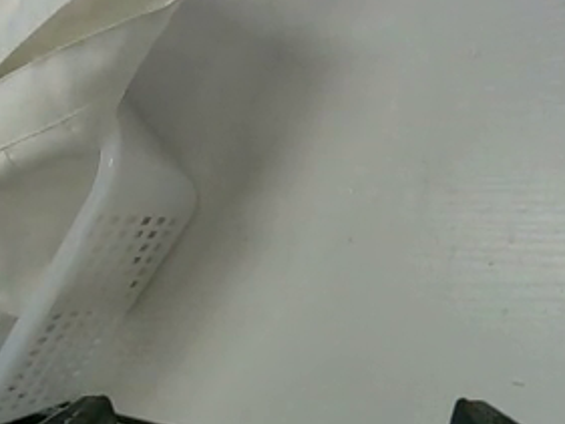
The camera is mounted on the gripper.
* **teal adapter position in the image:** Not in this picture
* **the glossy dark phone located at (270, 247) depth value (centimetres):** Not in frame
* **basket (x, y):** (75, 286)
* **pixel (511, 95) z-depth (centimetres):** 38
